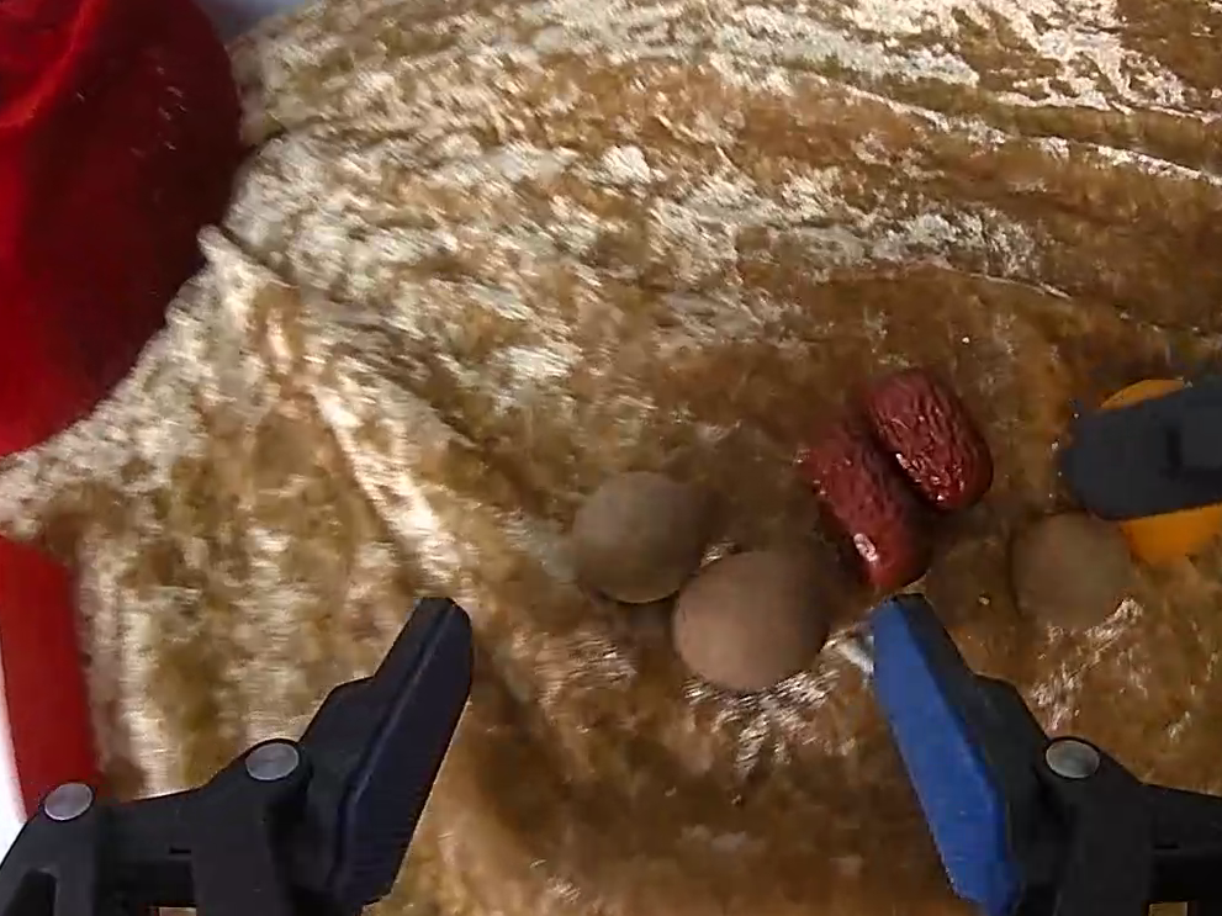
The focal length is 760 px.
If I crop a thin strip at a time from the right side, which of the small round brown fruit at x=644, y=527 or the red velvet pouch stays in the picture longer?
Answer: the red velvet pouch
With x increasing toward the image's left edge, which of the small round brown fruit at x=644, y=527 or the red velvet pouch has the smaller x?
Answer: the small round brown fruit
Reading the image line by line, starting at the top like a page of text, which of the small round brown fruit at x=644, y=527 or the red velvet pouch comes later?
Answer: the small round brown fruit
